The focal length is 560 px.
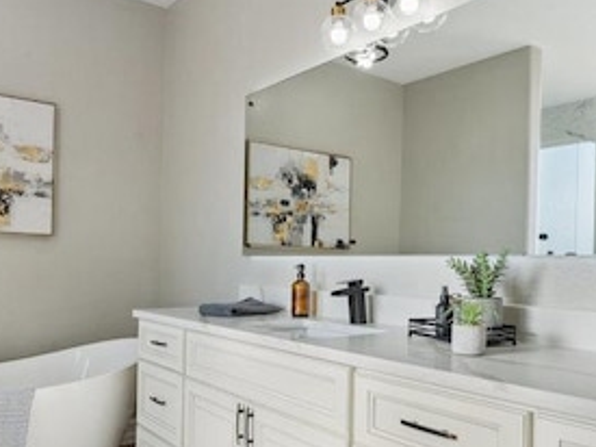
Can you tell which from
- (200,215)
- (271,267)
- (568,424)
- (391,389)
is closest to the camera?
(568,424)

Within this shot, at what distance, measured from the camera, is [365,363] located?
137 centimetres

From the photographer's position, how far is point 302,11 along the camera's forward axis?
2587 millimetres

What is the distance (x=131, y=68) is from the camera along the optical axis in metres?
3.60

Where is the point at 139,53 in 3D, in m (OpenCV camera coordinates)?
(-1.01, -1.06, 3.64)

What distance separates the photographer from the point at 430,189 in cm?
198

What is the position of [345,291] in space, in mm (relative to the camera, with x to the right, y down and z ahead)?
(184, 274, 2144)

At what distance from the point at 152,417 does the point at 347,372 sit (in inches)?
49.8

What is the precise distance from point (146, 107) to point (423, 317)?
247cm

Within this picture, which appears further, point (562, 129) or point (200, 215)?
point (200, 215)

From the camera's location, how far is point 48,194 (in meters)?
3.20

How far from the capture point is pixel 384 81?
217 cm

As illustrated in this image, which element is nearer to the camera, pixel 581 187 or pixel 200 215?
pixel 581 187

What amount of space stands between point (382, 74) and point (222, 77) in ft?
4.01

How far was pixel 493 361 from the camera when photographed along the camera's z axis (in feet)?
4.30

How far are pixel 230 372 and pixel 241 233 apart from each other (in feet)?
3.48

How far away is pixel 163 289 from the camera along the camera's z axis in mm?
3541

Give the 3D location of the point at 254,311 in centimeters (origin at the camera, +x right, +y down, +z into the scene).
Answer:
(-19, 39, 240)

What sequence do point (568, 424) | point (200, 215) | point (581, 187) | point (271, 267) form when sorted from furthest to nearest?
point (200, 215) → point (271, 267) → point (581, 187) → point (568, 424)

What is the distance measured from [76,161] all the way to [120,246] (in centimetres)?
56

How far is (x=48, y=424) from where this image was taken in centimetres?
226

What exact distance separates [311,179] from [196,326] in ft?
2.73

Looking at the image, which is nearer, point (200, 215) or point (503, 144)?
point (503, 144)
